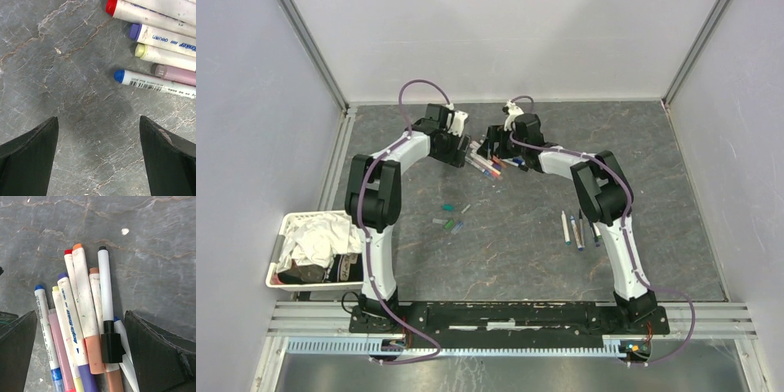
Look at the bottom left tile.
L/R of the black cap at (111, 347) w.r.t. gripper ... right
